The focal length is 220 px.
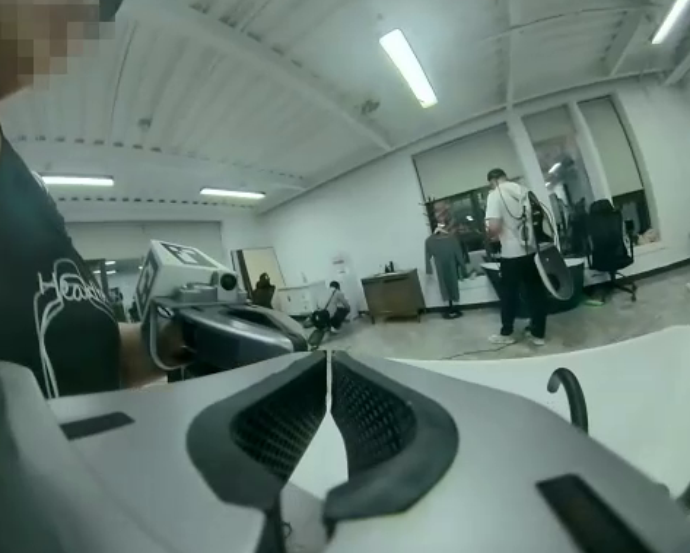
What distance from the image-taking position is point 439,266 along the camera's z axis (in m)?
2.88

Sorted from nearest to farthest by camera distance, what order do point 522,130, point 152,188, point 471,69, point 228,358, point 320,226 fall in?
point 228,358 → point 471,69 → point 522,130 → point 152,188 → point 320,226

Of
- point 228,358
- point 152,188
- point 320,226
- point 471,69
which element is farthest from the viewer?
point 320,226

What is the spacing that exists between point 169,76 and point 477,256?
405.9 cm

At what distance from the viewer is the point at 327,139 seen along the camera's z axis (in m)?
2.65

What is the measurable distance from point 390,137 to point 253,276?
12.312 ft

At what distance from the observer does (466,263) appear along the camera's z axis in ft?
10.01

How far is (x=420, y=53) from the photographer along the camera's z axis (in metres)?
1.34

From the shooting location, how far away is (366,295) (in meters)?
3.52

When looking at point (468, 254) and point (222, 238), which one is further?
point (222, 238)

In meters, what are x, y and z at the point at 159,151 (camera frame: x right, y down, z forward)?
(-2.212, -1.421, 1.853)

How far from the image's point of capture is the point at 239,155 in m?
2.54

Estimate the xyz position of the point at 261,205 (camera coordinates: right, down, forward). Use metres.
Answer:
(-1.942, -1.634, 4.729)

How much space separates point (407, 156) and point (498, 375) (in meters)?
3.21

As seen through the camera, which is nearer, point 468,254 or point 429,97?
point 429,97

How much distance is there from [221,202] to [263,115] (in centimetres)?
282.6

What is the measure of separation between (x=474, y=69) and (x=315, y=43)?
1731mm

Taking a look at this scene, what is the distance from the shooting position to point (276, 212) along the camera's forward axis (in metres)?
4.72

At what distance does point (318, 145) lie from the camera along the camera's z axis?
2766mm

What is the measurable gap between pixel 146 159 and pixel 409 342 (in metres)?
3.76

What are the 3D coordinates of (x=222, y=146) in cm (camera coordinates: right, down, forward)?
(-154.4, -159.3, 222.9)

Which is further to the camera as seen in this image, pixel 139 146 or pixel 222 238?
pixel 222 238

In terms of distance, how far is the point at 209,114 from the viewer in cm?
160.7
